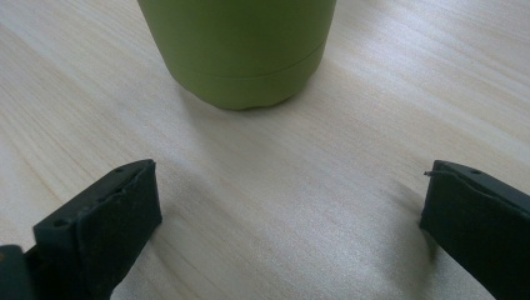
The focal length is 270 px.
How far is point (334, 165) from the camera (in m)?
0.107
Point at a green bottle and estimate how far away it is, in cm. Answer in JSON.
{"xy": [241, 46], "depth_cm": 8.0}
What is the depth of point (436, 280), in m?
0.088
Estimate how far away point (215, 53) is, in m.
0.083
